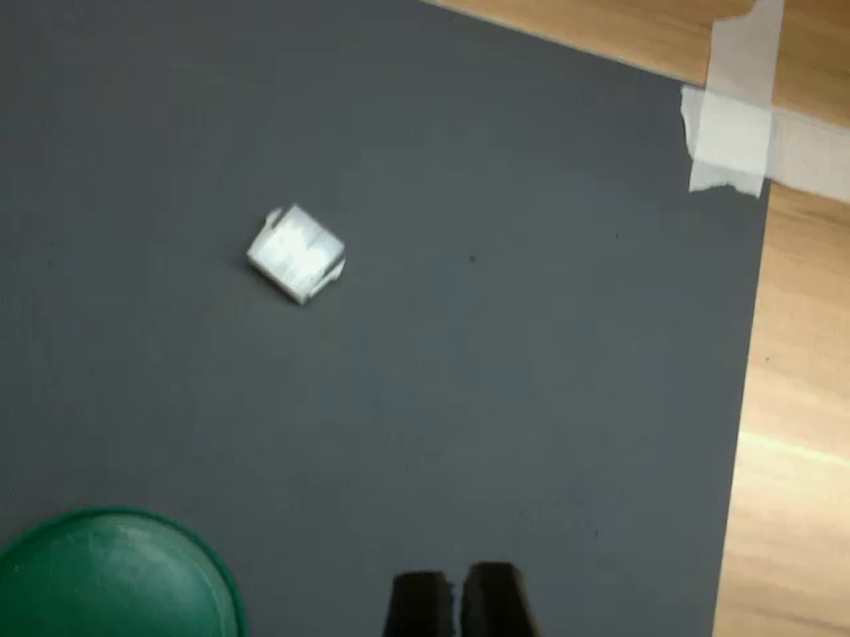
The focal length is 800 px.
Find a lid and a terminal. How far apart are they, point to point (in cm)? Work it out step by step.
Lid: pixel (114, 577), depth ~ 25.3 cm
Terminal: pixel (298, 252), depth ~ 27.6 cm
Difference across the image ~ 11.6 cm
Depth difference = 27.6 - 25.3 = 2.3 cm
Total distance = sqrt(difference across the image**2 + depth difference**2) = sqrt(11.6**2 + 2.3**2) = 11.8 cm
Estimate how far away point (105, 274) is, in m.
0.28
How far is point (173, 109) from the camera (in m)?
0.29
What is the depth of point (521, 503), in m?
0.28
